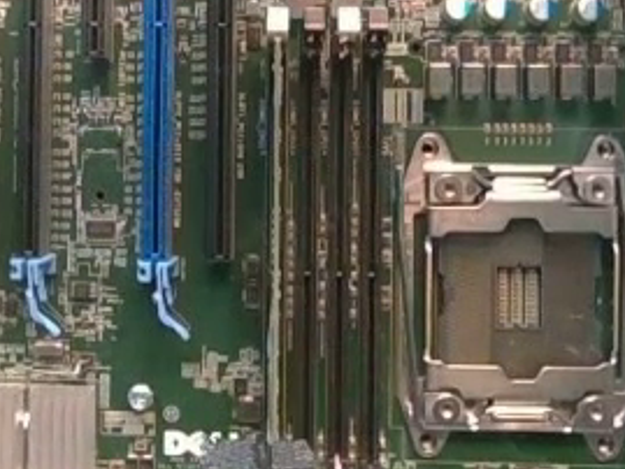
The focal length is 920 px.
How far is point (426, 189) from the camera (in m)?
0.295
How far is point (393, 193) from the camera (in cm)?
29.5
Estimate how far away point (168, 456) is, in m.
0.299
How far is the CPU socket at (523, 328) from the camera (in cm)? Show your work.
True size ≈ 8.4 cm
Endpoints: (522, 431), (526, 164)
Size in the image = √((526 − 522)² + (431 − 164)²) = 267 px
Distance from the camera = focal length × true size ÷ size in the image = 920 × 8.4 ÷ 267 = 28.9 cm
